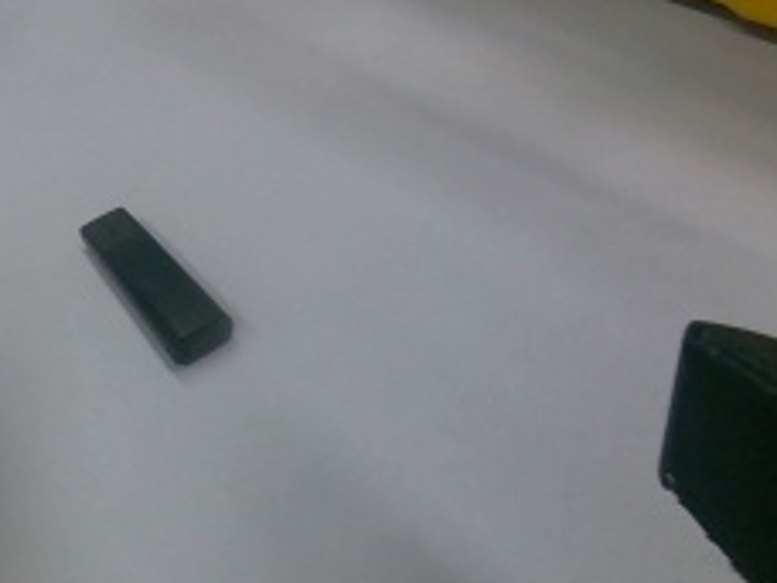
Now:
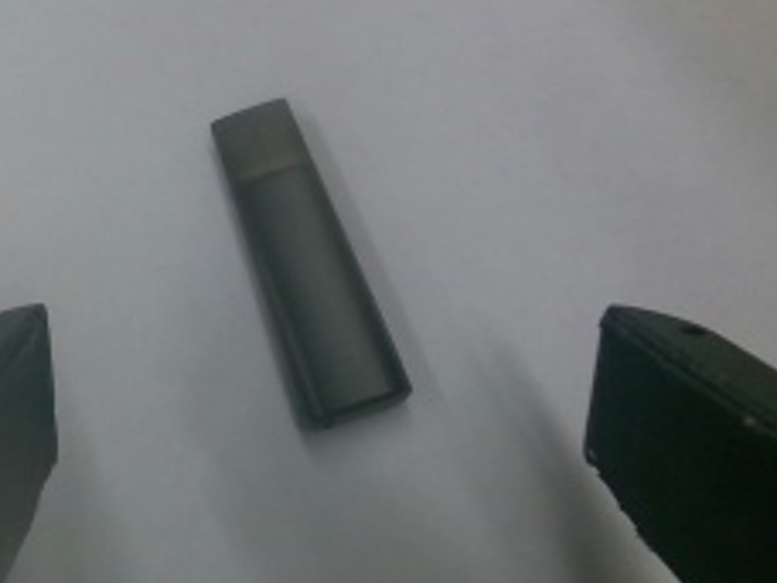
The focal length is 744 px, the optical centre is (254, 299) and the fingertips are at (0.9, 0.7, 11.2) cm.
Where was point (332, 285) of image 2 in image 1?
[169, 280]
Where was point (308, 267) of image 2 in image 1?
[153, 277]
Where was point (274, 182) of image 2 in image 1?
[122, 243]
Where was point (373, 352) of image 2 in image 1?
[201, 304]
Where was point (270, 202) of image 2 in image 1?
[124, 254]
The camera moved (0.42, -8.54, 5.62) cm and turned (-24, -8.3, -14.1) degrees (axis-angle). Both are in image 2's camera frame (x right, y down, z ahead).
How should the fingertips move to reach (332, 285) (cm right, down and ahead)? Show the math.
Same point in image 1: (169, 280)
Lens distortion: small
Without the rotation = (169, 280) rotated by (24, 8.3, 14.1) degrees = (324, -61)
Parallax in y = -61 − 285 = -346 px
Pixels from centre = -61 − 299 = -360 px
Depth = (focal length × move down − pixels from centre × move ahead) ÷ parallax = (744 × (-8.54) − (-360) × 5.62) ÷ (-346) = (-6353.76 − (-2023.2)) ÷ (-346) = -4330.56 ÷ (-346) = 12.5 cm
Right of the camera = (x − centre x) × depth ÷ focal length = (332 − 254) × 12.5 ÷ 744 = 1.3 cm
Down from the camera = (y − centre y) × depth ÷ focal length = (285 − 299) × 12.5 ÷ 744 = -0.2 cm
Offset = (right, down, depth) − fingertips = (1.3, -0.2, 12.5) − (0.9, 0.7, 11.2) = (0.4, -0.9, 1.3) cm
Between the fingers? maybe
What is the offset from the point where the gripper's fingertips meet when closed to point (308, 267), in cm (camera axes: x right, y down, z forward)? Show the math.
Same point in image 1: (153, 277)
Lens distortion: small
Without the rotation = (153, 277) rotated by (24, 8.3, 14.1) degrees = (307, -68)
Parallax in y = -68 − 267 = -335 px
Pixels from centre = -68 − 299 = -367 px
Depth = (focal length × move down − pixels from centre × move ahead) ÷ parallax = (744 × (-8.54) − (-367) × 5.62) ÷ (-335) = (-6353.76 − (-2062.54)) ÷ (-335) = -4291.22 ÷ (-335) = 12.8 cm
Right of the camera = (x − centre x) × depth ÷ focal length = (308 − 254) × 12.8 ÷ 744 = 0.9 cm
Down from the camera = (y − centre y) × depth ÷ focal length = (267 − 299) × 12.8 ÷ 744 = -0.6 cm
Offset = (right, down, depth) − fingertips = (0.9, -0.6, 12.8) − (0.9, 0.7, 11.2) = (0.0, -1.3, 1.6) cm
Between the fingers? no
